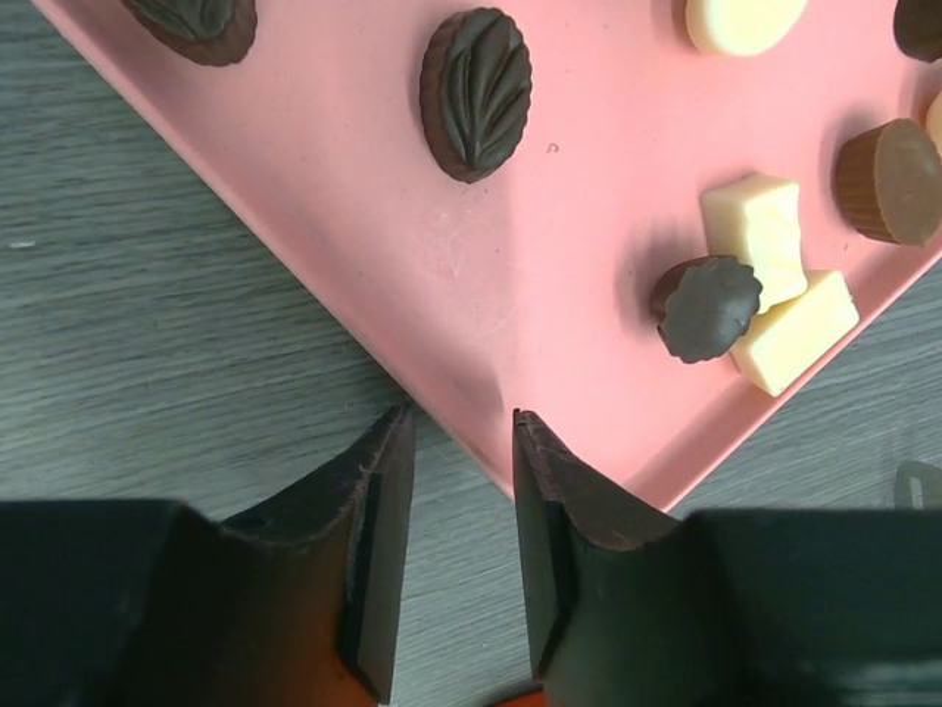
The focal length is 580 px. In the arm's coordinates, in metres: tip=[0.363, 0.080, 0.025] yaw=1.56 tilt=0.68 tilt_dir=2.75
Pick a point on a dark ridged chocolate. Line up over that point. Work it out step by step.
Dark ridged chocolate: pixel (211, 33)
Where the gripper would land: (459, 418)
Offset right in the image: about -0.051 m
Offset up in the image: about 0.085 m
Image right, in the arm's axes = (cos(yaw), sin(yaw)) = (cos(1.56), sin(1.56)) = (0.011, 1.000)
Image up, in the arm's axes = (-sin(yaw), cos(yaw)) = (-1.000, 0.011)
Move = offset right * image right + offset up * image up = -0.051 * (0.011, 1.000) + 0.085 * (-1.000, 0.011) = (-0.086, -0.050) m
New position = tip + move = (0.363, 0.080) + (-0.086, -0.050) = (0.277, 0.030) m
Length of the move = sqrt((-0.086)^2 + (-0.050)^2) = 0.099 m
Lined up already (within 0.02 m)? 0.099 >= 0.02, so no
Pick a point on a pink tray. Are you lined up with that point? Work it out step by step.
Pink tray: pixel (495, 293)
Where the gripper would land: (459, 418)
Offset right in the image: about 0.011 m
Offset up in the image: about 0.032 m
Image right, in the arm's axes = (cos(yaw), sin(yaw)) = (cos(1.56), sin(1.56)) = (0.011, 1.000)
Image up, in the arm's axes = (-sin(yaw), cos(yaw)) = (-1.000, 0.011)
Move = offset right * image right + offset up * image up = 0.011 * (0.011, 1.000) + 0.032 * (-1.000, 0.011) = (-0.032, 0.011) m
New position = tip + move = (0.363, 0.080) + (-0.032, 0.011) = (0.331, 0.091) m
Length of the move = sqrt((-0.032)^2 + 0.011^2) = 0.034 m
Lined up (within 0.02 m)? 0.034 >= 0.02, so no
